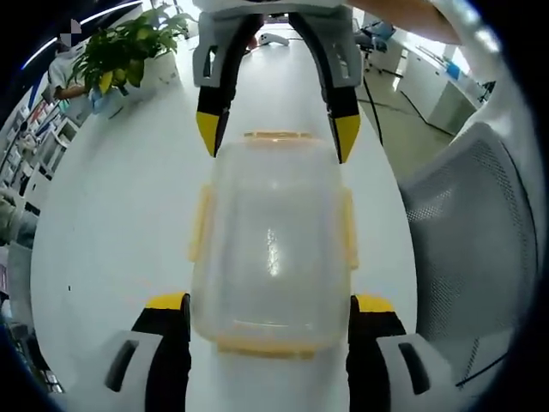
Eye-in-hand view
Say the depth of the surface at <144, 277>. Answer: About 18.5 cm.
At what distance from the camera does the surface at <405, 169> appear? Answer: About 121.8 cm.
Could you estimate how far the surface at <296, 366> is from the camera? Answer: About 14.0 cm.
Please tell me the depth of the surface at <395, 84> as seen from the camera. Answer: About 182.8 cm.
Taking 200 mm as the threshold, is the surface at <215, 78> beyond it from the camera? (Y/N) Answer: N.
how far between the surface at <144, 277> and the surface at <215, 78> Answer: About 23.9 cm.
